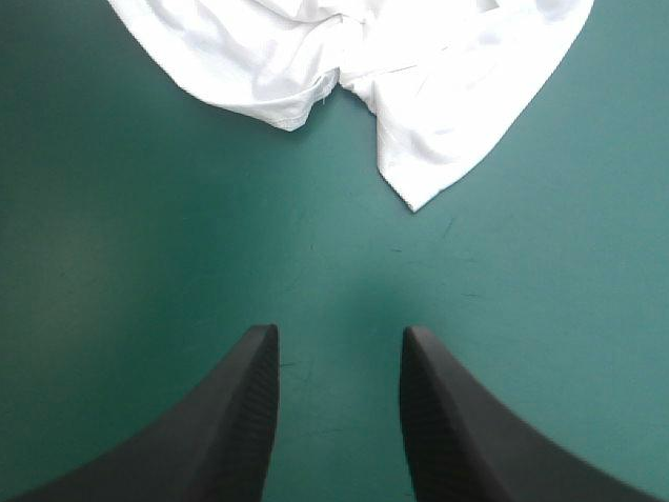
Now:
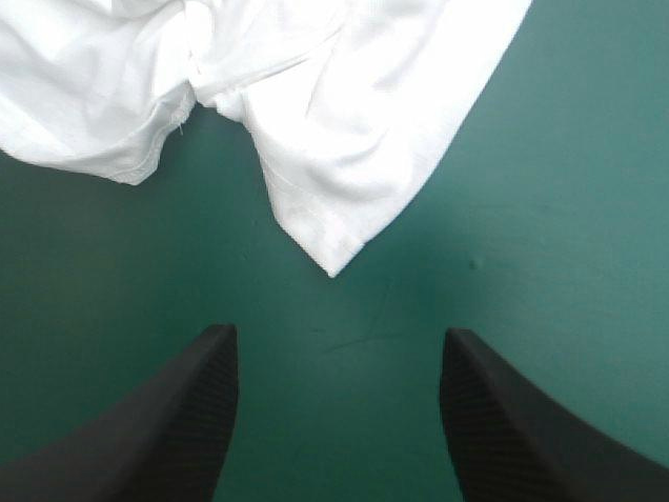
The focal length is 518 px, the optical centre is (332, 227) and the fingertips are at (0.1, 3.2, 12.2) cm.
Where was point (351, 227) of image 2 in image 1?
[431, 180]
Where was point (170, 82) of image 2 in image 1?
[328, 66]
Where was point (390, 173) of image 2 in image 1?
[463, 146]
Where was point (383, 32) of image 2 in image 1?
[473, 52]
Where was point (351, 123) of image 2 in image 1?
[443, 108]
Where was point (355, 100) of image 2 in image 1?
[448, 94]
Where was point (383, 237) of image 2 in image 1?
[451, 189]
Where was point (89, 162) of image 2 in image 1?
[268, 107]
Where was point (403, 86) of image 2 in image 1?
[482, 88]
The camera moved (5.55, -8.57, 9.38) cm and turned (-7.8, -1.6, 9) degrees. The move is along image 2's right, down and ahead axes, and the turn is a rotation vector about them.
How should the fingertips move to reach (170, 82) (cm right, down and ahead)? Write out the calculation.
In image 1: (328, 66)
Lens distortion: small
Corrected for the turn = (328, 66) rotated by (7.8, 1.6, -9) degrees = (310, -13)
Shift in x = 310 - 170 = 140 px
Pixels from centre = 310 - 332 = -22 px
Depth = (focal length × move right - pixels from centre × move ahead) / shift = (518 × 5.55 - (-22) × 9.38) / 140 = (2874.9 - (-206.36)) / 140 = 3081.26 / 140 = 22.0 cm
Right of the camera = (x - centre x) × depth / focal length = (170 - 332) × 22.0 / 518 = -6.9 cm
Down from the camera = (y - centre y) × depth / focal length = (82 - 227) × 22.0 / 518 = -6.2 cm
From the fingertips = (right, down, depth) - fingertips = (-6.9, -6.2, 22.0) - (0.1, 3.2, 12.2) = (-7.0, -9.4, 9.8) cm
Would closing now pinch that exact spot? no
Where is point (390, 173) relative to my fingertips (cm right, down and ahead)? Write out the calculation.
In image 1: (463, 146)
Lens distortion: small
Corrected for the turn = (463, 146) rotated by (7.8, 1.6, -9) degrees = (463, 49)
Shift in y = 49 - 173 = -124 px
Pixels from centre = 49 - 227 = -178 px
Depth = (focal length × move down - pixels from centre × move ahead) / shift = (518 × (-8.57) - (-178) × 9.38) / (-124) = (-4439.26 - (-1669.64)) / (-124) = -2769.62 / (-124) = 22.3 cm
Right of the camera = (x - centre x) × depth / focal length = (390 - 332) × 22.3 / 518 = 2.5 cm
Down from the camera = (y - centre y) × depth / focal length = (173 - 227) × 22.3 / 518 = -2.3 cm
From the fingertips = (right, down, depth) - fingertips = (2.5, -2.3, 22.3) - (0.1, 3.2, 12.2) = (2.4, -5.5, 10.1) cm
Would closing now pinch that exact spot? no
